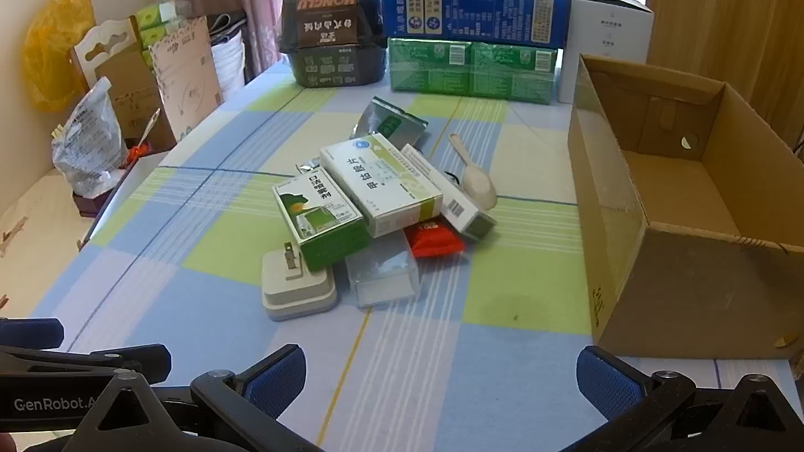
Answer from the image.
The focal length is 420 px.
In the photo, is the white plug adapter further right or further left than the open cardboard box located at (714,221)?
left
In the image, should the dark container located at (332,39) move up or down to reach the white plug adapter?
down
To place the red packet at the open cardboard box located at (714,221), which direction across the image would it travel, left or right?
right
Is the open cardboard box located at (714,221) on the right-hand or left-hand side of the dark container located at (332,39) in this picture?
right
To get to the white plug adapter, does the green medicine box located at (321,221) need to travel up or down in the frame?
down
